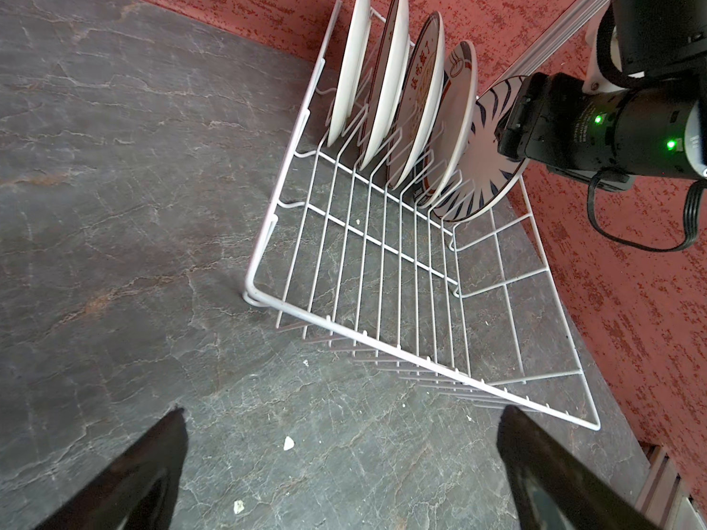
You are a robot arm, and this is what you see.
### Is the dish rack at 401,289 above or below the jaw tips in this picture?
Above

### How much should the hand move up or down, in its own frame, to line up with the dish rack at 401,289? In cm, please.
Down 12.3 centimeters

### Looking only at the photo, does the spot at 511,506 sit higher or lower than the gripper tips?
Lower

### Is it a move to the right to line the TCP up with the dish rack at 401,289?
Yes

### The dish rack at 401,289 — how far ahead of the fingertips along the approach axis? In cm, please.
Approximately 24.7 centimeters

